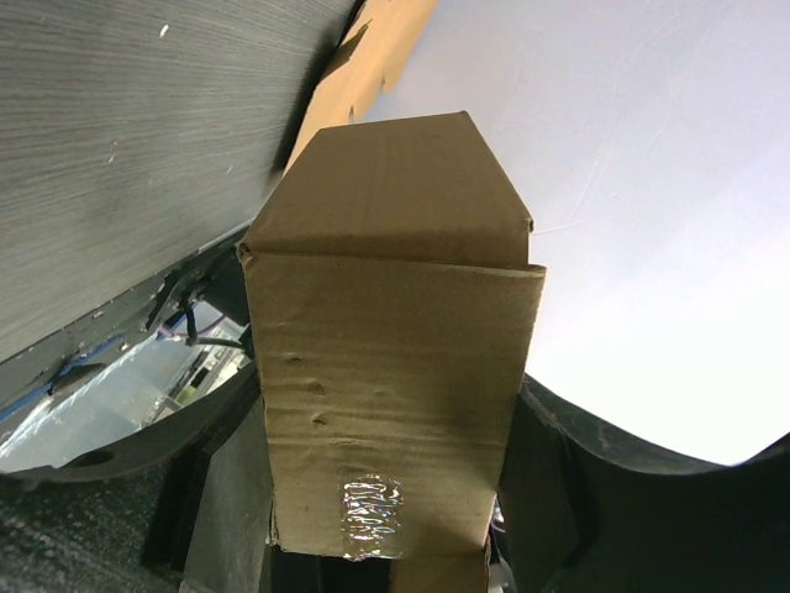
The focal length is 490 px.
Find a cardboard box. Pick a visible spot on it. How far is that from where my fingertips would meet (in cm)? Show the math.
Where the fingertips would meet: pixel (385, 358), depth ≈ 14.9 cm
Cardboard box: pixel (393, 287), depth ≈ 9.9 cm
Ahead = object depth - fingertip depth = 9.9 - 14.9 = -5.0 cm
Right of the fingertips ≈ 0.3 cm
Down from the fingertips ≈ -2.1 cm
Distance = sqrt(ahead^2 + right^2 + down^2) = sqrt((-5.0)^2 + 0.3^2 + (-2.1)^2) = 5.4 cm
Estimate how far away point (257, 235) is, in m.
0.096
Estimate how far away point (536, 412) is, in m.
0.091
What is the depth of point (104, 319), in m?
0.347
